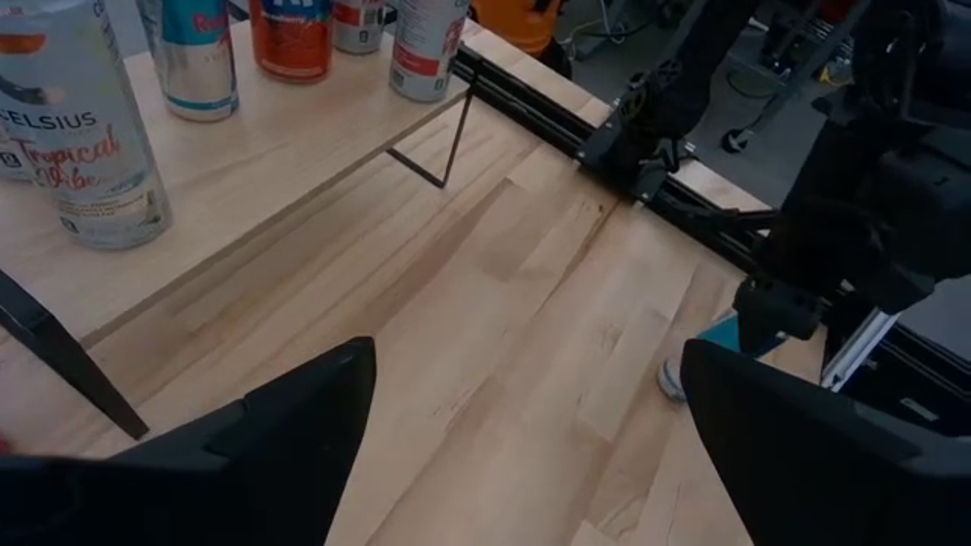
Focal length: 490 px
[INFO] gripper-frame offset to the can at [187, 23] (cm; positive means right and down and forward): (-20.6, -10.2, 25.4)
